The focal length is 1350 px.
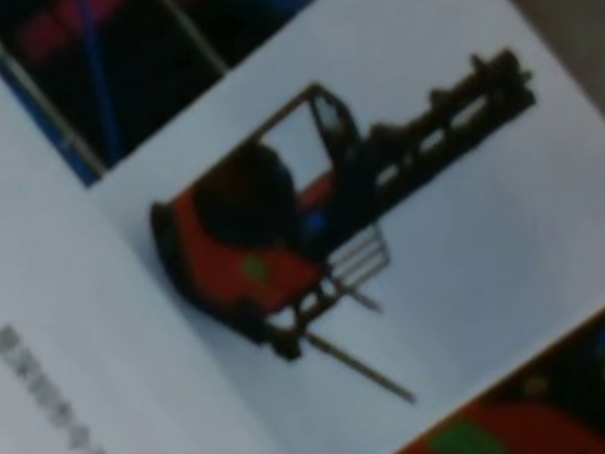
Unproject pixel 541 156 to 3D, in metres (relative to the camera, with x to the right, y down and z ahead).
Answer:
(0.021, -0.006, 0.126)

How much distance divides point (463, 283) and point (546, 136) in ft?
0.05

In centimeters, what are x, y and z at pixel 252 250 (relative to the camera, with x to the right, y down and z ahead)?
(-0.5, 0.2, 12.9)

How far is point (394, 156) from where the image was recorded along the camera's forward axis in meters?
0.13

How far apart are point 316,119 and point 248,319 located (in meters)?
0.02

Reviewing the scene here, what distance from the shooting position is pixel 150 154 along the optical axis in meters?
0.13

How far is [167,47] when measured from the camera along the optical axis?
5.13 inches

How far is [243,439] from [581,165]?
4.0 cm

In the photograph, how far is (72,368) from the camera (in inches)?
5.16

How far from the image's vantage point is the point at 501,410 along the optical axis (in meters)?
0.13

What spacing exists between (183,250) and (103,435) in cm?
2.0

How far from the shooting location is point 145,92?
0.428ft

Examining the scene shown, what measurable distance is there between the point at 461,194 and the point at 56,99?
0.130 ft

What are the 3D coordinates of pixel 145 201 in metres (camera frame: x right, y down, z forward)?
(-0.015, -0.003, 0.130)

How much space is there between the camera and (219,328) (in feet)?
0.42

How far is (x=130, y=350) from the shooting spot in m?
0.13

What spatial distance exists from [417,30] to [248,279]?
0.03 metres

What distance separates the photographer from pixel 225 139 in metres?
0.13
